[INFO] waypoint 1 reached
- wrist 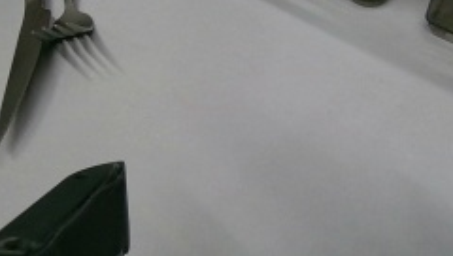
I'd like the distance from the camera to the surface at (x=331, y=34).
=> 206 mm.
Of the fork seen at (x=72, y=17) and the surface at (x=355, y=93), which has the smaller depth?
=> The surface at (x=355, y=93).
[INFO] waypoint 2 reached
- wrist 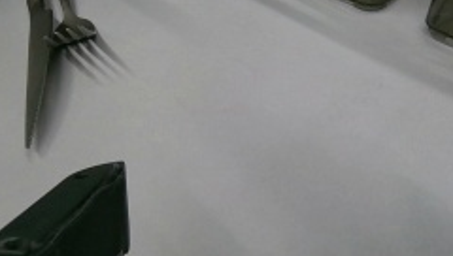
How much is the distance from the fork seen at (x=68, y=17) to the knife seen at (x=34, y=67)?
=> 47 mm.
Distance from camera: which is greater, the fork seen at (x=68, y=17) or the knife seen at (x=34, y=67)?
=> The fork.
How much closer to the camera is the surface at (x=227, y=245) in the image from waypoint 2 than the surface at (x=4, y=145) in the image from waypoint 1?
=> 46 mm.
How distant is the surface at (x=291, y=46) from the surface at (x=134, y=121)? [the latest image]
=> 86 mm.
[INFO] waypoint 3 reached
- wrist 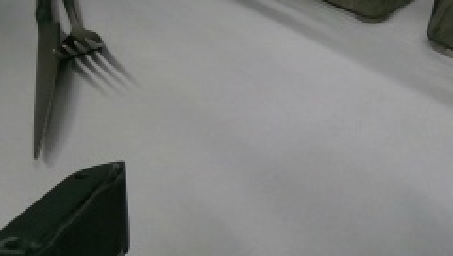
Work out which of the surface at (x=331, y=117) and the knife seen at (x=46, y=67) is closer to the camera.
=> The surface at (x=331, y=117).
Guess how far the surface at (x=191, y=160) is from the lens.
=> 173 mm.
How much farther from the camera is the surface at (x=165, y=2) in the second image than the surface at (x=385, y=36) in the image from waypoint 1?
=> 54 mm.
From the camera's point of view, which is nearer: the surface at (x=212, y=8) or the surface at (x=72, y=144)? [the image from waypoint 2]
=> The surface at (x=72, y=144).
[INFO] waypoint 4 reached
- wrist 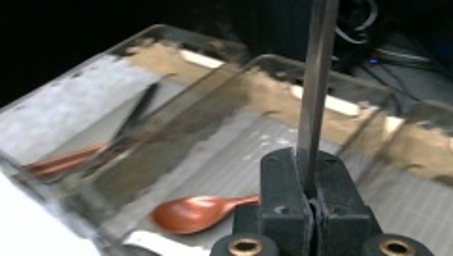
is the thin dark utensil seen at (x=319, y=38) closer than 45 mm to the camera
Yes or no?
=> No.
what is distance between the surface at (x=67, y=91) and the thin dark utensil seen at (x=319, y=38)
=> 465 mm.
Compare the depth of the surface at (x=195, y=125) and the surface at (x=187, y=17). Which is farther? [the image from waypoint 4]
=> The surface at (x=187, y=17).
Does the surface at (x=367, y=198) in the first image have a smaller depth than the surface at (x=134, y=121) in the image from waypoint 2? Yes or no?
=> Yes.
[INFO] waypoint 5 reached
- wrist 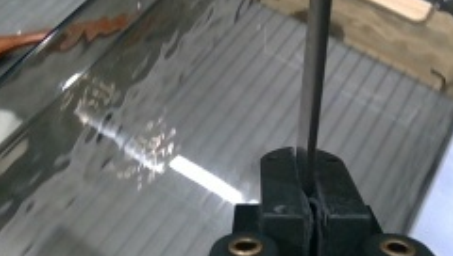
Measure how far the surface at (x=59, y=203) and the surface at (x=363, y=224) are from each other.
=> 201 mm.
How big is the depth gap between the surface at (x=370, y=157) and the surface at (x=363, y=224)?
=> 169 mm.
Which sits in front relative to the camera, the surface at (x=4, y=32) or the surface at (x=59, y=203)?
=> The surface at (x=59, y=203).
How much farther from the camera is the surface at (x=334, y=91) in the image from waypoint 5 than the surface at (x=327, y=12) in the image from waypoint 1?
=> 49 mm.
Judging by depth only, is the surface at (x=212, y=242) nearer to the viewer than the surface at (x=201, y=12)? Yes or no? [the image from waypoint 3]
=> Yes.
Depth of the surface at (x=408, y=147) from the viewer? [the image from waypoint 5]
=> 245 mm.
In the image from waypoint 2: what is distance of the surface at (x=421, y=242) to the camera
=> 128 mm.
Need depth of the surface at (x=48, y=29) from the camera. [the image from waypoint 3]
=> 254 mm.
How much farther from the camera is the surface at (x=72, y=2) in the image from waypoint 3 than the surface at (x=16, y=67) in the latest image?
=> 92 mm.
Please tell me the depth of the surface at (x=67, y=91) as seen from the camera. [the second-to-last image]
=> 496 mm.
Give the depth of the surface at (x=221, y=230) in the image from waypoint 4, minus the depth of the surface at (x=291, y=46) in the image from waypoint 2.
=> 155 mm.
